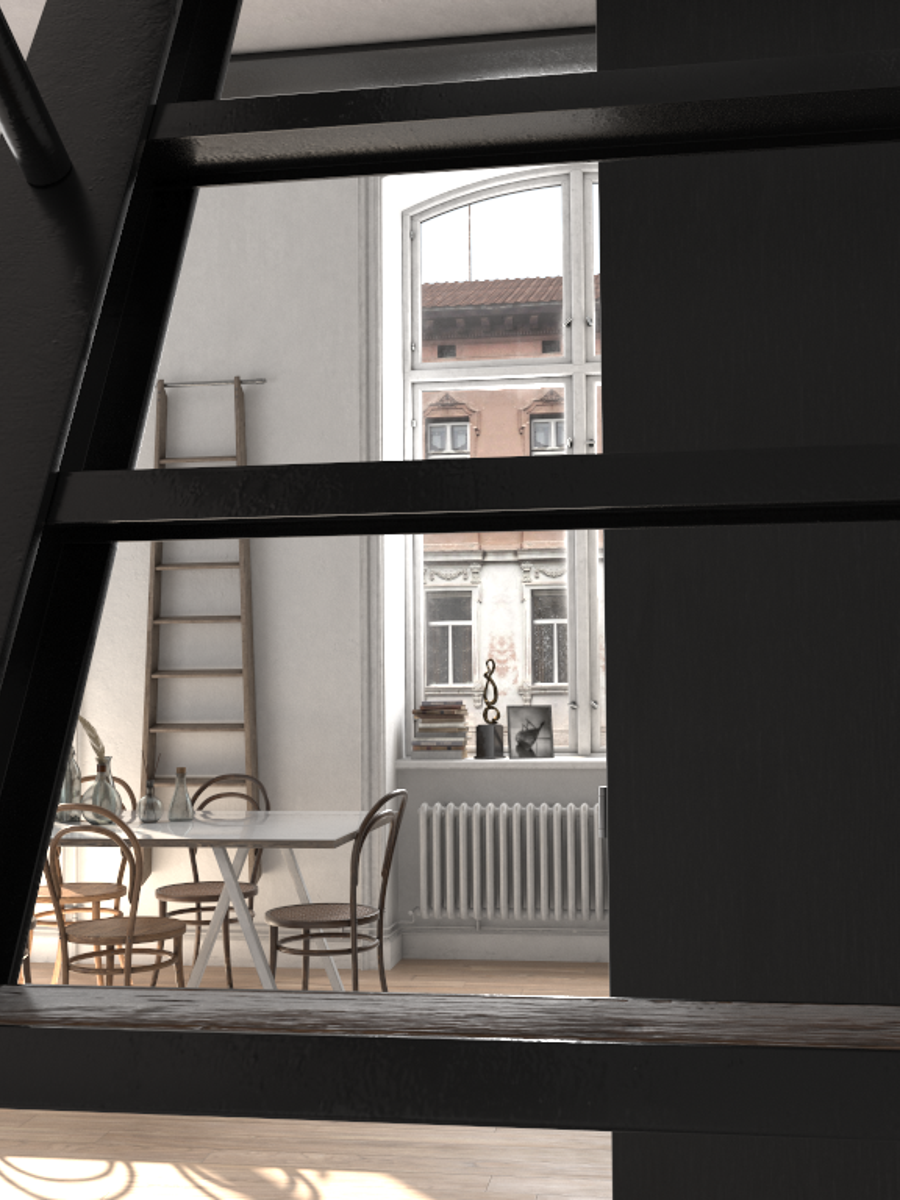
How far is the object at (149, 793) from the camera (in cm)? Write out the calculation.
Edges: (145, 750), (154, 822)
Physical size ~ 28.9 cm
Size in pixels = sqrt((154 - 145)**2 + (822 - 750)**2) = 73 px
Focal length ~ 1390 px
Depth = focal length * physical size / size in pixels = 1390 * 28.9 / 73 = 550.3 cm
